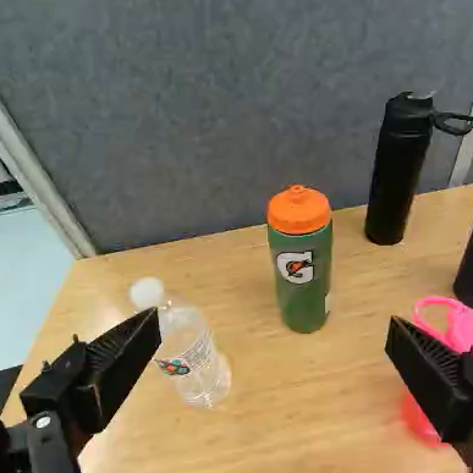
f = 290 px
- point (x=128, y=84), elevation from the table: 0.29 m
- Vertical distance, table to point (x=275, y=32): 0.33 m
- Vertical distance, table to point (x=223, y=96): 0.25 m
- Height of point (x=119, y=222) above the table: 0.06 m
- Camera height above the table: 0.37 m
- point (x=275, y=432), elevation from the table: 0.00 m
